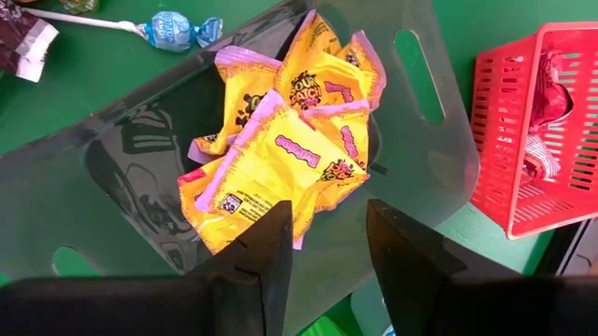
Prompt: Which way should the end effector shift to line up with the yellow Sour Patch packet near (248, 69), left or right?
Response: left

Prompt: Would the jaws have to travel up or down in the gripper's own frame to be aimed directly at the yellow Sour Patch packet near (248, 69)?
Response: up

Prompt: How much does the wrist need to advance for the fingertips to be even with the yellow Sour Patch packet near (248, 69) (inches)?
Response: 3.1

